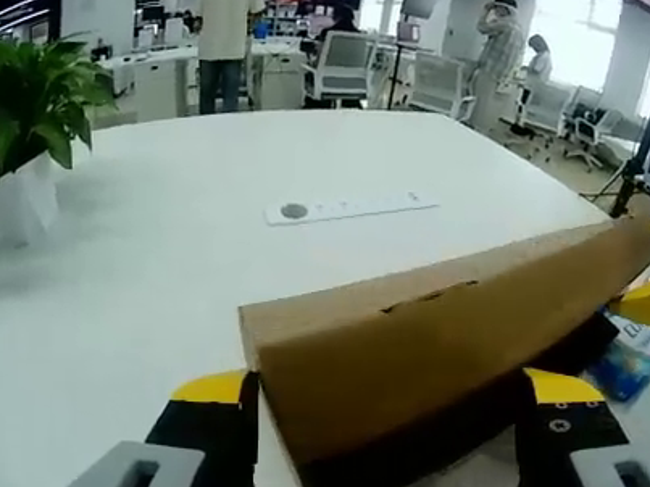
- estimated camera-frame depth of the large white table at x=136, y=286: 364 mm
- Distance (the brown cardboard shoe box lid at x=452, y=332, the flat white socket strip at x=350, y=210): 435 mm
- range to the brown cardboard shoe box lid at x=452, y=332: 102 mm
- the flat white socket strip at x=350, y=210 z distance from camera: 530 mm
